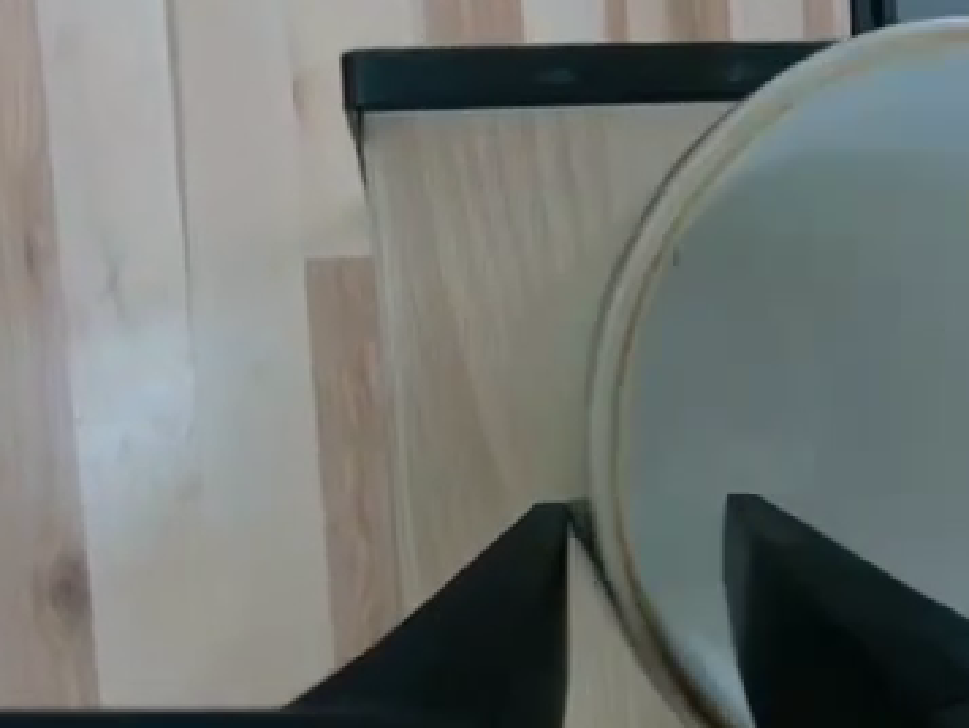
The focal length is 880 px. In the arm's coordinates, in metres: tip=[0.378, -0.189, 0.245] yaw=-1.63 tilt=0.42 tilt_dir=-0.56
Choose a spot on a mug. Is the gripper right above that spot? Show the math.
Mug: at (967, 335)
Where the gripper would land: (519, 472)
Gap right in the picture: about 0.052 m
Gap up in the picture: about 0.026 m
Picture right, in the arm's axes = (cos(yaw), sin(yaw)) = (cos(-1.63), sin(-1.63)) = (-0.059, -0.998)
Picture up, in the arm's axes = (-sin(yaw), cos(yaw)) = (0.998, -0.059)
Move = gap right * picture right + gap up * picture up = 0.052 * (-0.059, -0.998) + 0.026 * (0.998, -0.059) = (0.023, -0.053) m
New position = tip + move = (0.378, -0.189) + (0.023, -0.053) = (0.401, -0.242) m
Length of the move = sqrt(0.023^2 + (-0.053)^2) = 0.058 m
Lined up (within 0.02 m)? 0.058 >= 0.02, so no
